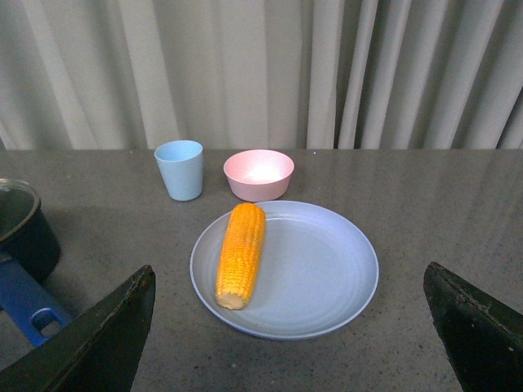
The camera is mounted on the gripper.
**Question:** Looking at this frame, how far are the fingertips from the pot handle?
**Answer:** 25.7 cm

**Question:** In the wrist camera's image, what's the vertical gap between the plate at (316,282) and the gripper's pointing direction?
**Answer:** down 21.3 cm

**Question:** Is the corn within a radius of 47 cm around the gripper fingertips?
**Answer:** yes

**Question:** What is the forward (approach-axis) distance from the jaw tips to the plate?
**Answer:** 21.4 cm

